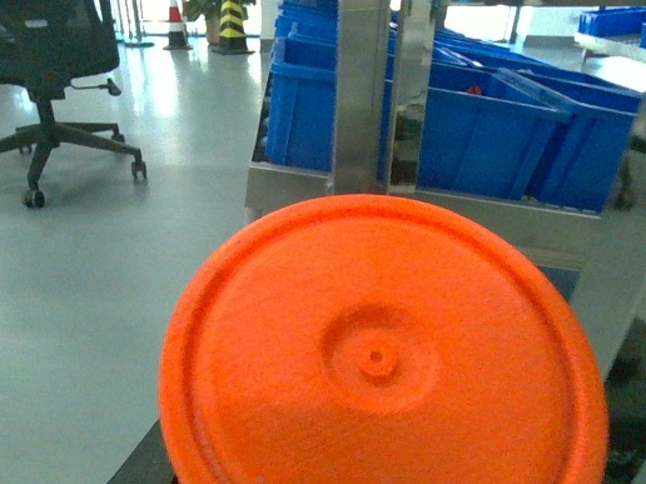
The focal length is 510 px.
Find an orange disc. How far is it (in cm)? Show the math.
Pixel: (381, 385)
Opposite edges: (160, 376), (599, 376)
Size in the image = 599 − 160 = 439 px
Actual size ≈ 5.6 cm
Depth = focal length × actual size ÷ size in the image = 510 × 5.6 ÷ 439 = 6.5 cm
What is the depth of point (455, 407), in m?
0.064
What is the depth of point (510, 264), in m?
0.065
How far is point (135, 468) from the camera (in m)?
0.069
